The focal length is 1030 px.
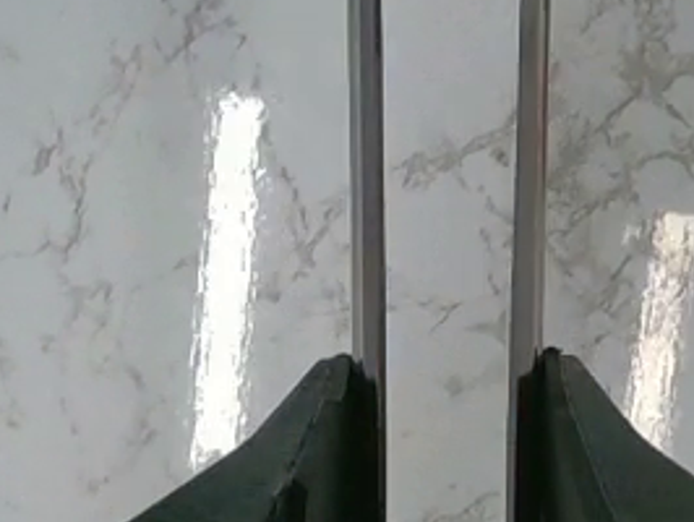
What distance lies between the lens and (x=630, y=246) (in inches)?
14.89

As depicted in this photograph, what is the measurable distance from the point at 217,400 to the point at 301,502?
0.31 meters

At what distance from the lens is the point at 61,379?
403mm

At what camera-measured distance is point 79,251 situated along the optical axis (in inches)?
15.48

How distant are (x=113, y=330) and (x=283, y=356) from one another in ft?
0.21

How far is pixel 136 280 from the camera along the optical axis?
15.49 inches

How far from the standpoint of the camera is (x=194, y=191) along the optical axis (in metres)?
0.39

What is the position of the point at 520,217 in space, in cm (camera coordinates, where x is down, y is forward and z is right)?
(-1.6, 37.5, 6.5)

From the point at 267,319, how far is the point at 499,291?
0.09 meters

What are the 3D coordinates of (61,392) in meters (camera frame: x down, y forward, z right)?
(0.050, 0.404, -0.108)

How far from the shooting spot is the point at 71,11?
1.238ft

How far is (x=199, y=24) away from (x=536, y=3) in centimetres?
12.1

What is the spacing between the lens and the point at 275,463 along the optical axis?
0.338ft

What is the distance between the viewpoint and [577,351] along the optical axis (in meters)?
0.39

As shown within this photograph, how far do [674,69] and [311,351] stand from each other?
0.563 ft

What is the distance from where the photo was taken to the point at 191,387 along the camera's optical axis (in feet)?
1.31

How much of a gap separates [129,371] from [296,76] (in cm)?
12.9

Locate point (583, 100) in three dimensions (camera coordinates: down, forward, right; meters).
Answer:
(-0.059, 0.370, 0.087)
